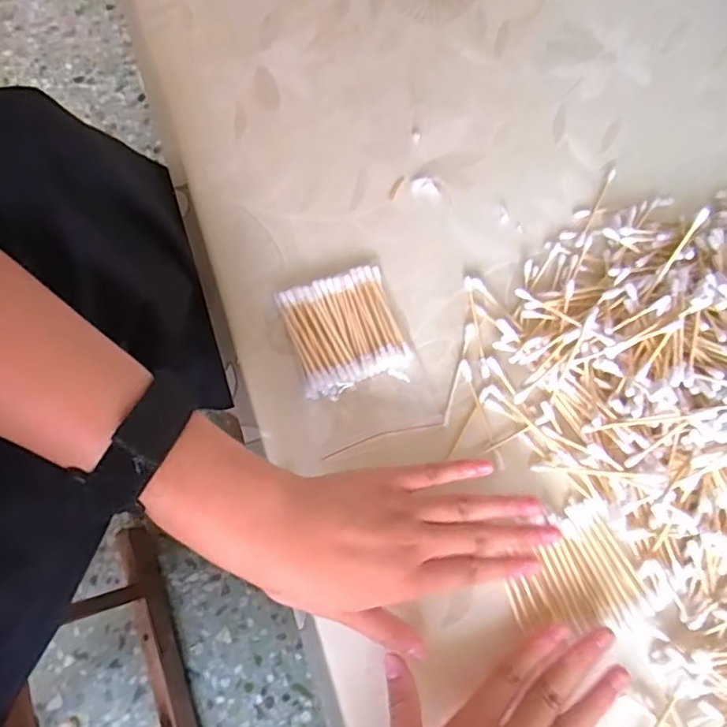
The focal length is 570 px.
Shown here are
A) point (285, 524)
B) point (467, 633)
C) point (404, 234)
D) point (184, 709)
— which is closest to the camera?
point (285, 524)

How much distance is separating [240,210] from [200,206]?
0.03m

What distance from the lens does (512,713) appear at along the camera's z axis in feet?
0.92

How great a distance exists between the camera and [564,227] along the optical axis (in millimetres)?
389

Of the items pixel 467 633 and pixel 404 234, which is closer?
pixel 467 633

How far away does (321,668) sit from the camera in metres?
0.31

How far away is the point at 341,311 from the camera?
0.37 meters

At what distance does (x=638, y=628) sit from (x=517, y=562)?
7.9 cm

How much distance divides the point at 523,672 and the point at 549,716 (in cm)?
2.2

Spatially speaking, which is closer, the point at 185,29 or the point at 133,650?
the point at 185,29

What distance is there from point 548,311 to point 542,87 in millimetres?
185

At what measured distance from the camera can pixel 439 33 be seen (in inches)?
17.31

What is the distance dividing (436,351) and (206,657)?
0.53m

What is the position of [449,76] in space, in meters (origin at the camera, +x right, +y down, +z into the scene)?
(0.064, -0.214, 0.426)

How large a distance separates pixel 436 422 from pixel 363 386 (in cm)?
5.1

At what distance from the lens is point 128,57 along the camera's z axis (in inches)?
38.72

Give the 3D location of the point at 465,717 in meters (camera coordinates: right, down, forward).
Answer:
(0.050, 0.172, 0.278)

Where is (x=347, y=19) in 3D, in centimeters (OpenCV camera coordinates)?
(-1.3, -27.0, 44.8)

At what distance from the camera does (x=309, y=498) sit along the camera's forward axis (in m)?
0.27

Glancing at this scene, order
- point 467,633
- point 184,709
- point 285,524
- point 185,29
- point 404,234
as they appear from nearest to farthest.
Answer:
point 285,524, point 467,633, point 404,234, point 185,29, point 184,709

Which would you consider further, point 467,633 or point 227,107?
point 227,107

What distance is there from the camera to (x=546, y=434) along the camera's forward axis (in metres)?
0.34

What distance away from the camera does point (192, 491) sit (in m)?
0.24
